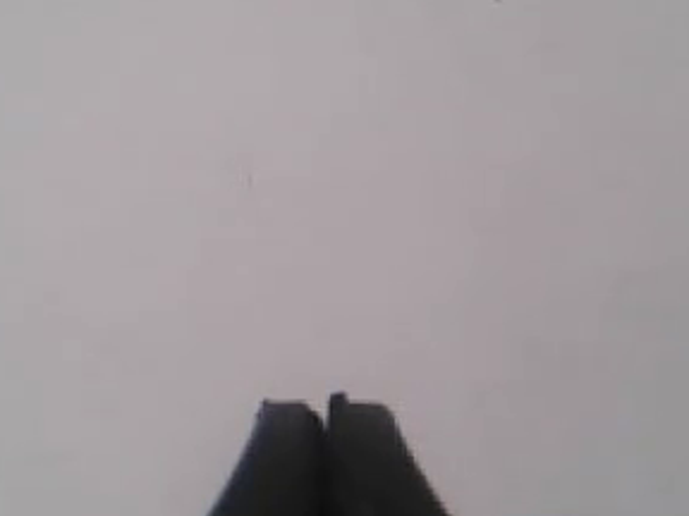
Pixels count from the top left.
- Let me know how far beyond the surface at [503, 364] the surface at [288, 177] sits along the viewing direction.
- By about 0.051 m.
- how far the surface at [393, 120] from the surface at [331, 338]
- The distance is about 0.088 m.
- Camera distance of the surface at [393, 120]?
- It's about 0.356 m away.
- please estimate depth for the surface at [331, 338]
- About 0.296 m.
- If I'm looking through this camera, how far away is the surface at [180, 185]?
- Maybe 0.339 m.
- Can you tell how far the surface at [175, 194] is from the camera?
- Looks like 0.336 m.
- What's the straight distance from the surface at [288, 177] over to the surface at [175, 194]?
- Straight line: 0.033 m.
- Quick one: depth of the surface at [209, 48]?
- 0.387 m or so.
